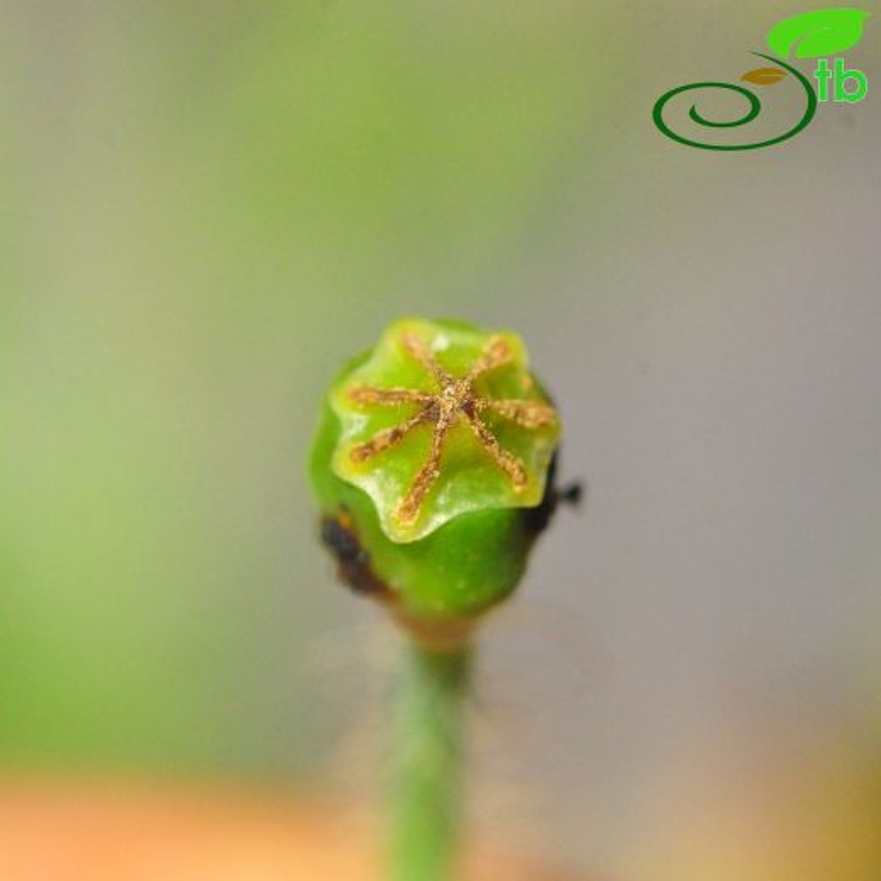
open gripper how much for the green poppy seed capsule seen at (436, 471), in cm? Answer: 0.8 centimeters
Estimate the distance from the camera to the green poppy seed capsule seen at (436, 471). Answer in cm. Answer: 7.5 centimeters
